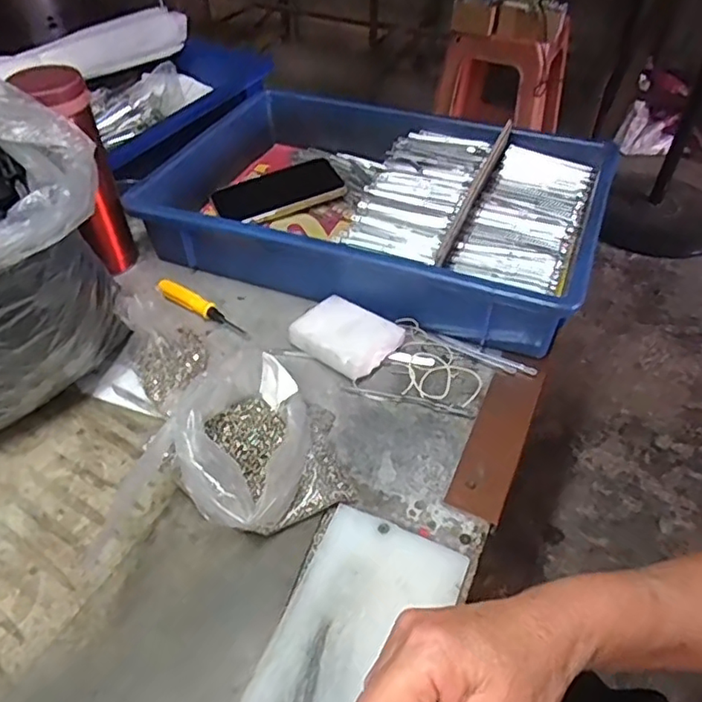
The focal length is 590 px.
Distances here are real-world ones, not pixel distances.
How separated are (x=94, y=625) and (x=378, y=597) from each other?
0.570 feet

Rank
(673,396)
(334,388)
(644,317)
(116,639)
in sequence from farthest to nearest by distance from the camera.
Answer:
(644,317) → (673,396) → (334,388) → (116,639)

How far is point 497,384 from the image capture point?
493mm

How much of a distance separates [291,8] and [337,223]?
2.08m

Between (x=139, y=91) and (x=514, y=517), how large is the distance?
0.92 m

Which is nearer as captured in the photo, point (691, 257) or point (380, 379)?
point (380, 379)

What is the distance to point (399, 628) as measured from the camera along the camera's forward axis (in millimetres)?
264

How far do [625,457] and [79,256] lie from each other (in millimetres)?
1074

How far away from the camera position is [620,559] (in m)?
1.02

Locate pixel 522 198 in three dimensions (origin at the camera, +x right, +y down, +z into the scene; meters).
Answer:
(0.170, -0.151, 0.584)

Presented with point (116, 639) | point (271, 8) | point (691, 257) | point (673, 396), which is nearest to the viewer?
point (116, 639)

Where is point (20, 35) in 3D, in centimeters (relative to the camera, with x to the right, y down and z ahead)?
(-114.6, -109.4, 204.4)

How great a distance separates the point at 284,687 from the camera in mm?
326

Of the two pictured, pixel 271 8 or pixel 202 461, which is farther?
pixel 271 8

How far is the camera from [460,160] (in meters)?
0.63

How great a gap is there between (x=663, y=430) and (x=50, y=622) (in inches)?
46.03

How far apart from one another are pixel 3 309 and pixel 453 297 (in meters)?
0.31

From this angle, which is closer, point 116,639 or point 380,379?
point 116,639

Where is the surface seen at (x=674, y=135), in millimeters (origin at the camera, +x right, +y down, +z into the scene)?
(1042, -694, 1901)

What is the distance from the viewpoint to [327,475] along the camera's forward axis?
41.3 cm

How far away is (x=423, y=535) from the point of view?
1.298 ft

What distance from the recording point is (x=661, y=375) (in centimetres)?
127.5

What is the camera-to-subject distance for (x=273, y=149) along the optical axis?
0.74 meters
